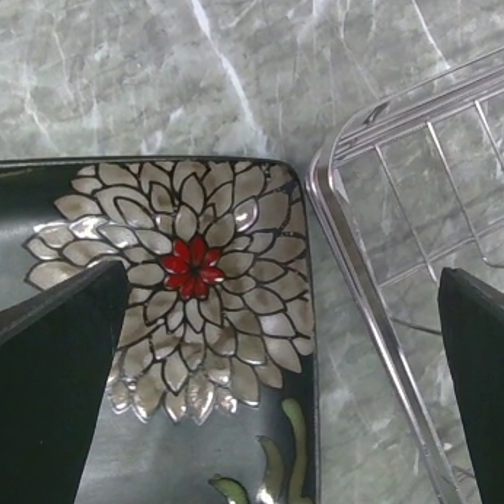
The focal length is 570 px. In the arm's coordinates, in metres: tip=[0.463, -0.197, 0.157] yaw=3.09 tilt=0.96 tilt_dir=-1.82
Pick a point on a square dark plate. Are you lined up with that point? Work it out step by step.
Square dark plate: pixel (190, 293)
Where the gripper would land if it went straight down: (221, 259)
Offset right in the image ~ -0.014 m
Offset up in the image ~ -0.016 m
Image right, in the arm's axes = (cos(yaw), sin(yaw)) = (cos(3.09), sin(3.09)) = (-0.999, 0.052)
Image up, in the arm's axes = (-sin(yaw), cos(yaw)) = (-0.052, -0.999)
Move = offset right * image right + offset up * image up = -0.014 * (-0.999, 0.052) + (-0.016) * (-0.052, -0.999) = (0.015, 0.015) m
Goal = tip + move = (0.463, -0.197) + (0.015, 0.015) = (0.478, -0.182) m
Length of the move = sqrt(0.015**2 + 0.015**2) = 0.021 m
Lined up (within 0.02 m)? 0.021 >= 0.02, so no
